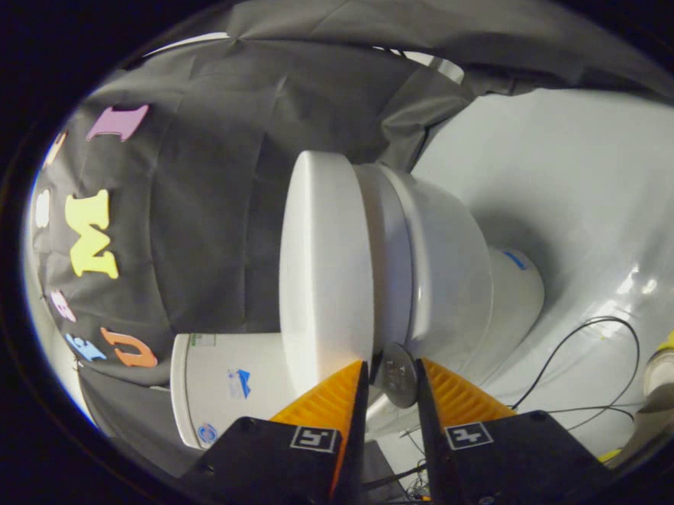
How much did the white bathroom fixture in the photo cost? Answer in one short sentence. I can't tell its price from the photo.
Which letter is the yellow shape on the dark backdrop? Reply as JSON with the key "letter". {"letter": "M"}
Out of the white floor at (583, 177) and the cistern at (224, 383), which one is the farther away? The cistern
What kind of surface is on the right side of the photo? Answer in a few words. A shiny, pale floor
